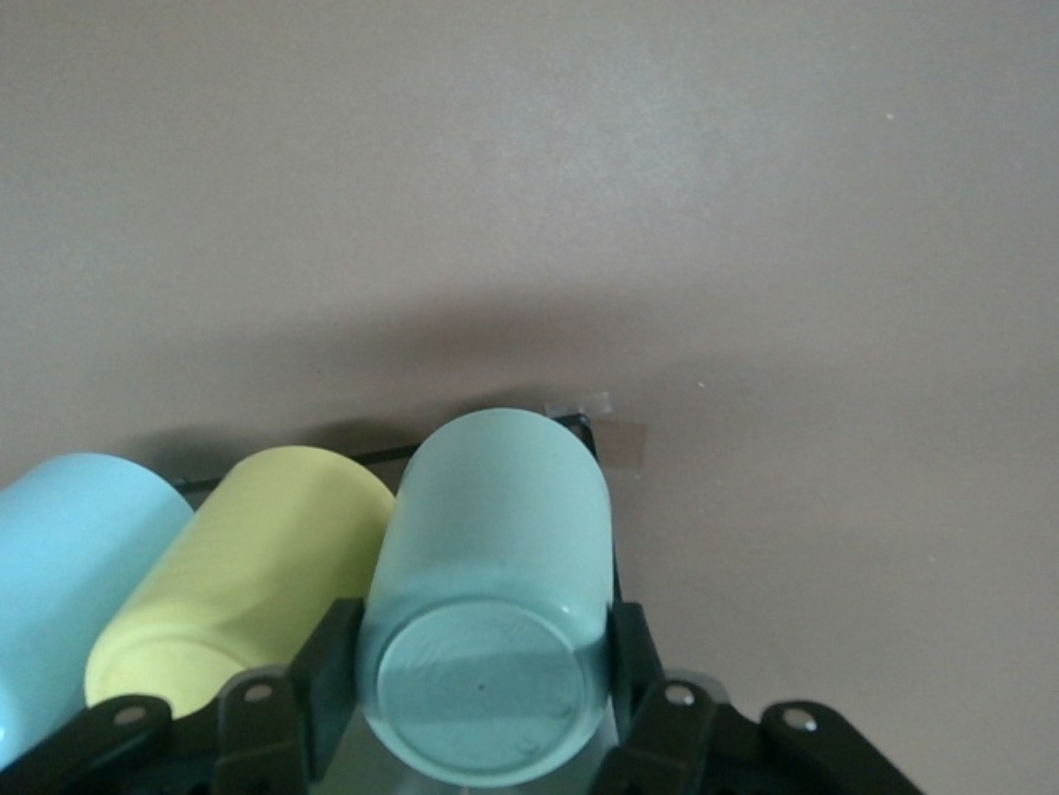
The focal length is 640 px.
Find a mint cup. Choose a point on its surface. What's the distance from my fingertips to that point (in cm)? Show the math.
Where the fingertips would meet: pixel (491, 633), depth ≈ 16.4 cm
Mint cup: pixel (488, 613), depth ≈ 13.3 cm
Forward = object depth - fingertip depth = 13.3 - 16.4 = -3.1 cm
Right of the fingertips ≈ 0.2 cm
Down from the fingertips ≈ -1.5 cm
Straight-line distance = √(forward² + right² + down²) = √((-3.1)² + 0.2² + (-1.5)²) = 3.4 cm
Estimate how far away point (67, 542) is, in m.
0.19
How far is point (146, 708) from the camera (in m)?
0.11
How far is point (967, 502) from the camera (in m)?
0.31
